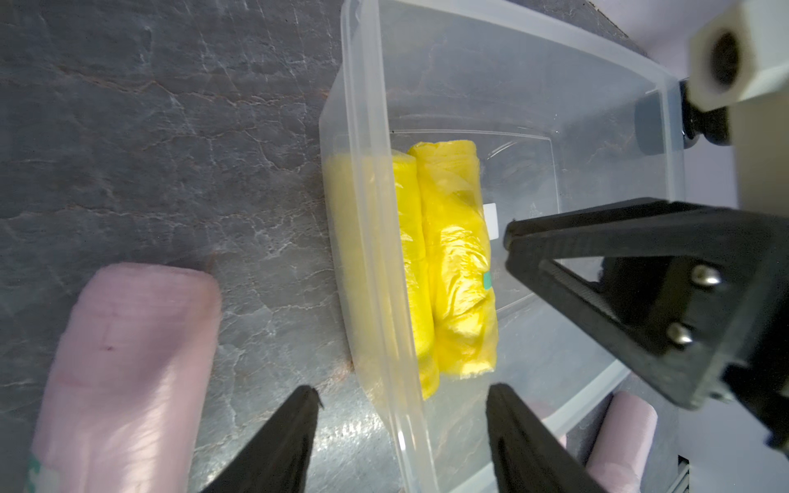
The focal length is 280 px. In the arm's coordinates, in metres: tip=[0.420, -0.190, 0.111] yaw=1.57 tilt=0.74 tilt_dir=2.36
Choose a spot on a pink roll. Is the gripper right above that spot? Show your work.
Pink roll: at (620, 452)
Where the gripper would land: (396, 399)
Gap right in the picture ≈ 0.349 m
Gap up in the picture ≈ -0.178 m
Picture right, in the arm's axes = (cos(yaw), sin(yaw)) = (cos(1.57), sin(1.57)) = (0.001, 1.000)
Picture up, in the arm's axes = (-sin(yaw), cos(yaw)) = (-1.000, 0.001)
Move = gap right · picture right + gap up · picture up = 0.349 · (0.001, 1.000) + (-0.178) · (-1.000, 0.001) = (0.178, 0.349) m
Goal = tip + move = (0.420, -0.190) + (0.178, 0.349) = (0.598, 0.159) m
Length of the move = √(0.178² + 0.349²) = 0.392 m
Lined up (within 0.02 m)? 0.392 ≥ 0.02, so no
